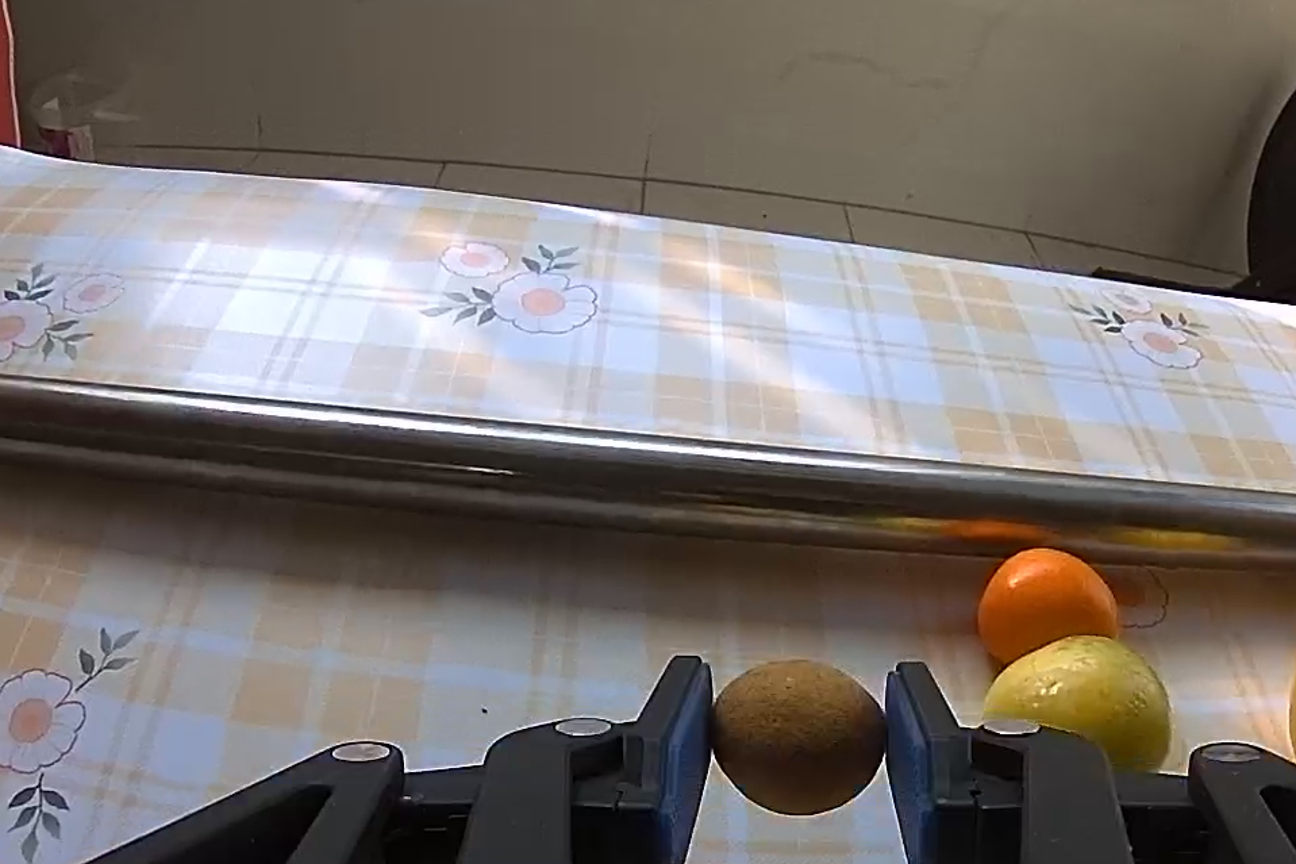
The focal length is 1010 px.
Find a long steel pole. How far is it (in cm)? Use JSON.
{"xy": [677, 471], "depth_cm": 27.9}
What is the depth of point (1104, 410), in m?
0.39
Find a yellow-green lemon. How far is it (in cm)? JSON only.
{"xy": [1083, 694], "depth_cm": 22.7}
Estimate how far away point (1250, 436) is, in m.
0.40
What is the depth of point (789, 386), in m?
0.36
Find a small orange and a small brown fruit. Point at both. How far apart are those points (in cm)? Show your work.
Small orange: pixel (1045, 599), depth ≈ 26.4 cm
Small brown fruit: pixel (799, 734), depth ≈ 13.1 cm
Offset across the image ≈ 6.7 cm
Depth offset = 26.4 - 13.1 = 13.3 cm
Distance = √(offset across the image² + depth offset²) = √(6.7² + 13.3²) = 14.9 cm
